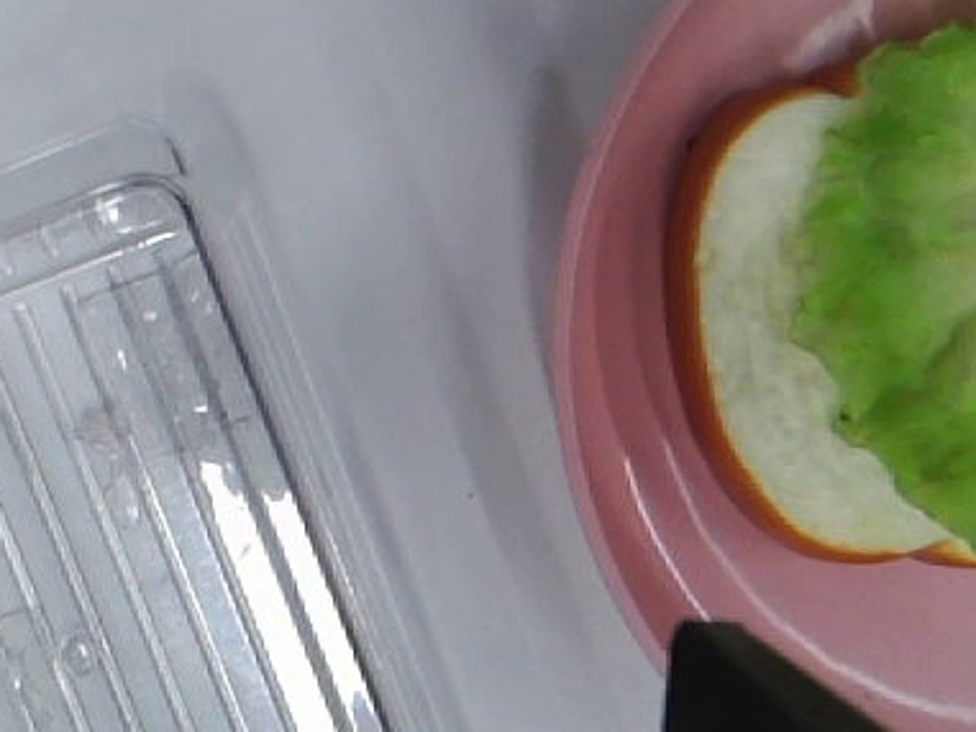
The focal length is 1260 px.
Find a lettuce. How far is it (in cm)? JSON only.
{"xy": [964, 239], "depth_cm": 23.6}
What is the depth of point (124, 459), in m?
0.278
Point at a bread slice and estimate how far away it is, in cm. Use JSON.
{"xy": [759, 395], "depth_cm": 24.6}
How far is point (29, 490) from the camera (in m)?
0.280
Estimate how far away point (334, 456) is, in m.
0.275
